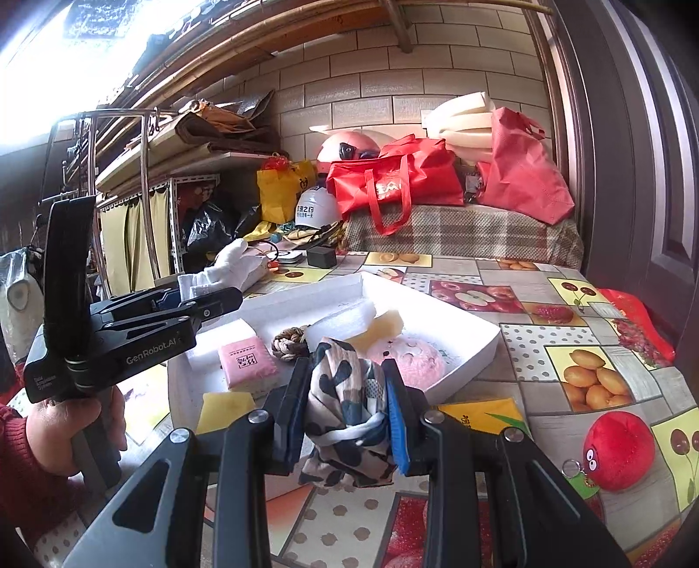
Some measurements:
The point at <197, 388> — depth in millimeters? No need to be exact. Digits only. 234
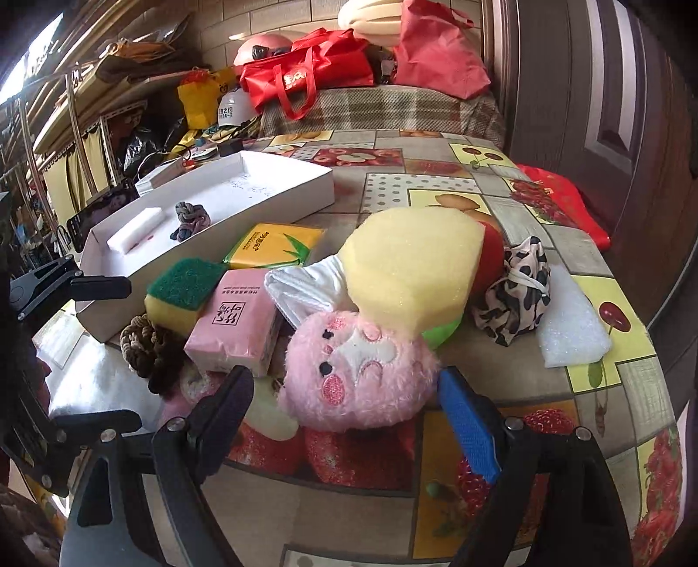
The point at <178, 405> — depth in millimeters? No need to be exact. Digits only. 137
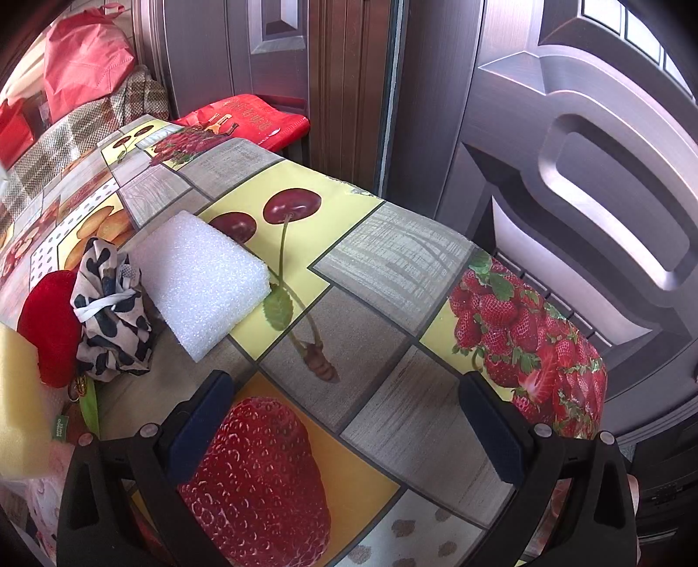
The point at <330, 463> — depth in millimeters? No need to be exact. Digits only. 92
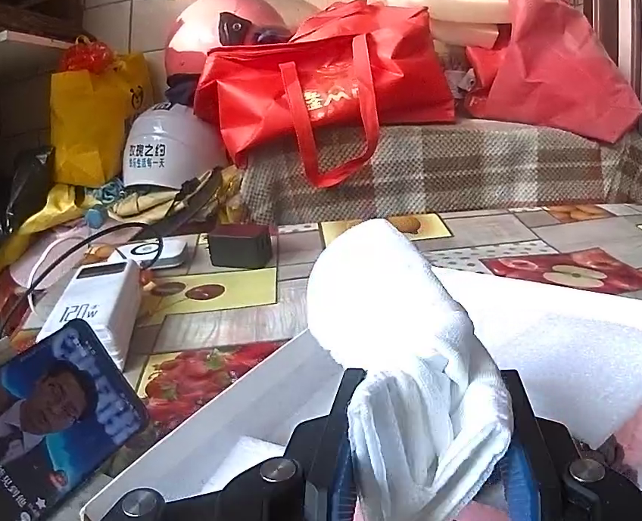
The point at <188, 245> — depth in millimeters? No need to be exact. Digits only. 551
